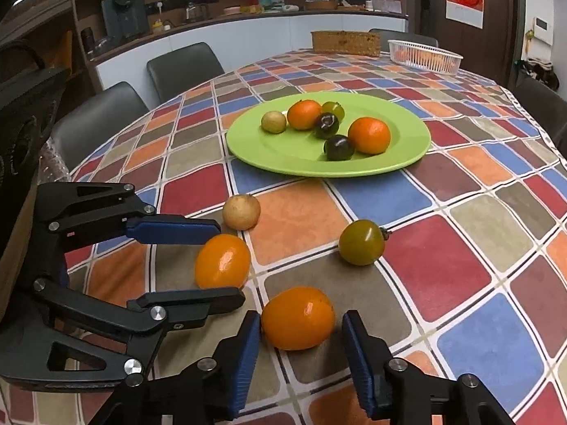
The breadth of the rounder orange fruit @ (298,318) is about 1.4 inches.
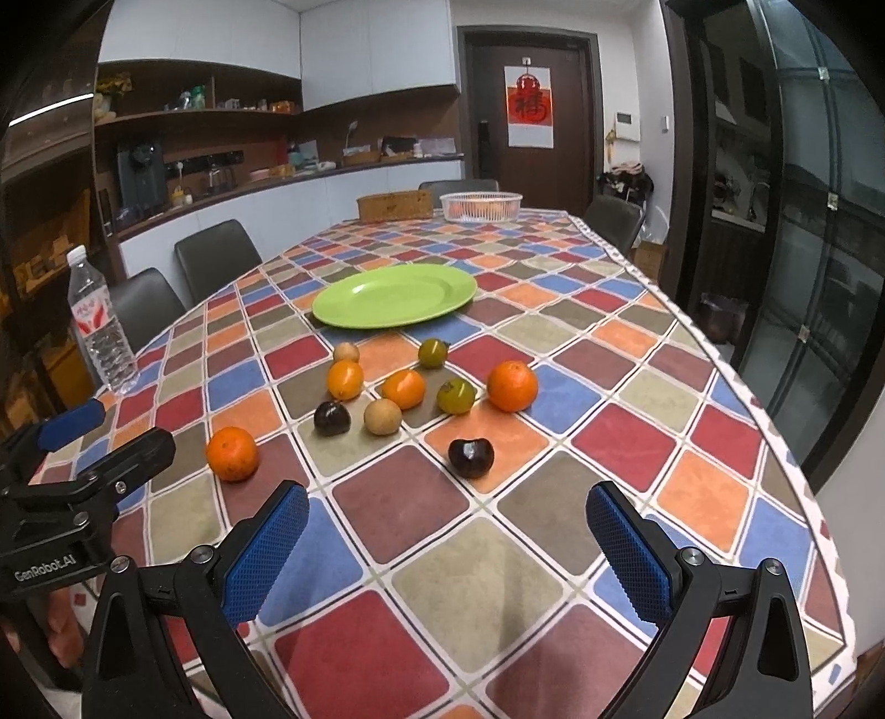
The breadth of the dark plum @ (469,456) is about 1.1 inches.
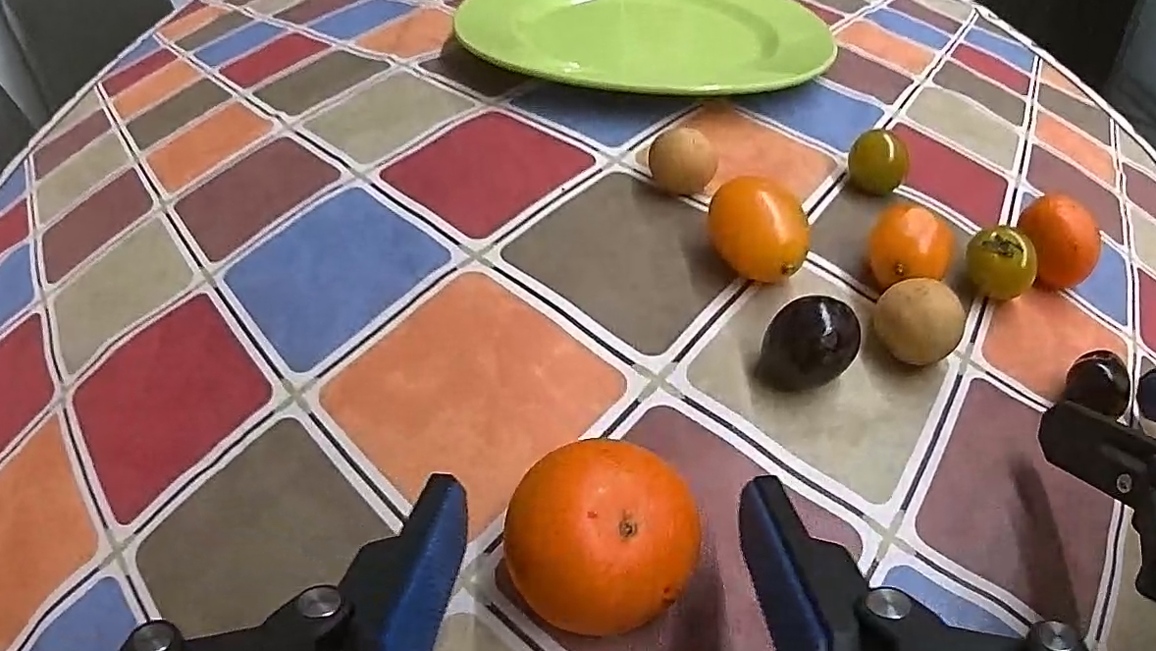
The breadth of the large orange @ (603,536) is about 1.5 inches.
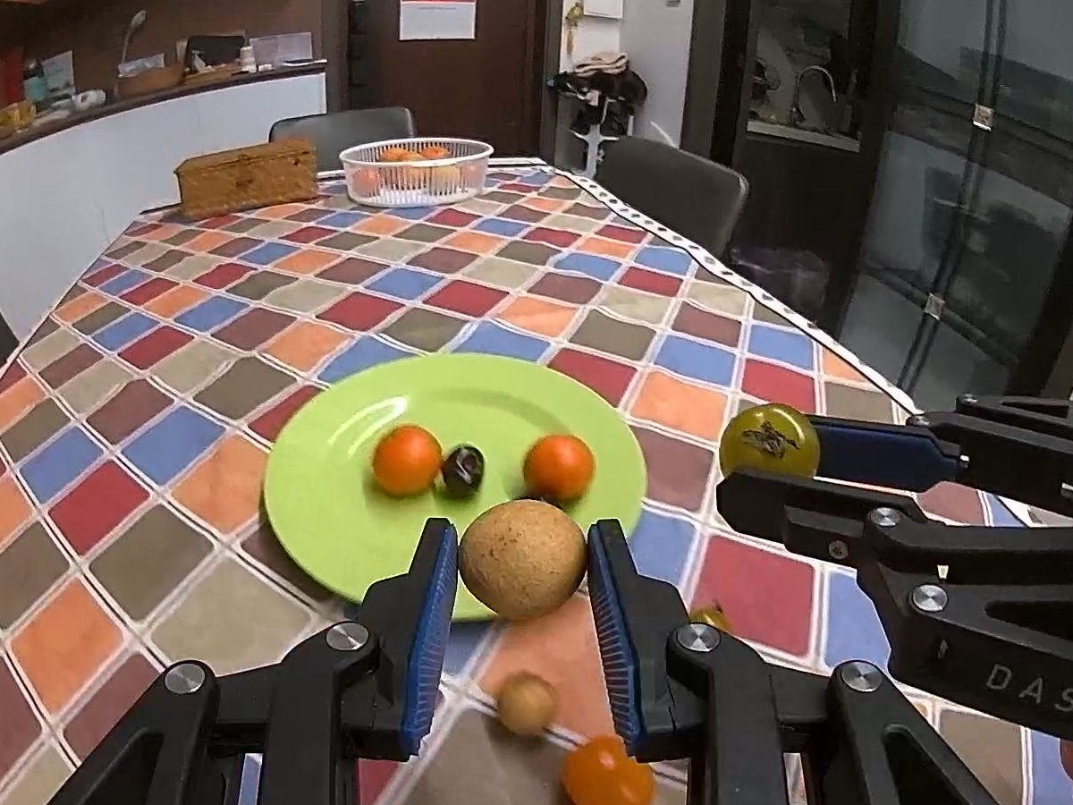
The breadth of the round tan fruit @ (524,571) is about 1.1 inches.
